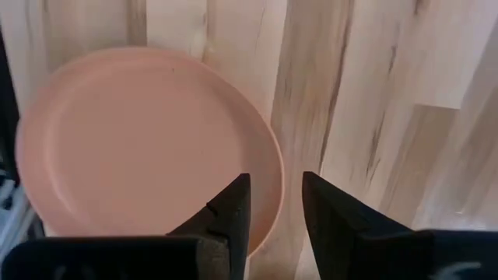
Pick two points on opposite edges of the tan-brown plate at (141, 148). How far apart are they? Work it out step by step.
Actual span ≈ 19.3 cm
Opposite edges: (18, 133), (282, 158)
Span in pixels = √((282 − 18)² + (158 − 133)²) = 265 px
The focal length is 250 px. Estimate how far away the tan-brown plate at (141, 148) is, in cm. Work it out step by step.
Distance = focal length × actual span ÷ span in pixels = 250 × 19.3 ÷ 265 = 18.2 cm
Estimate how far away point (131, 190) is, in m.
0.209
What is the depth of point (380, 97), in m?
0.180
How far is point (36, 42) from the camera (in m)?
0.170
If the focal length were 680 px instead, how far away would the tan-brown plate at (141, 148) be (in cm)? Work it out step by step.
Distance = focal length × actual span ÷ span in pixels = 680 × 19.3 ÷ 265 = 49.5 cm
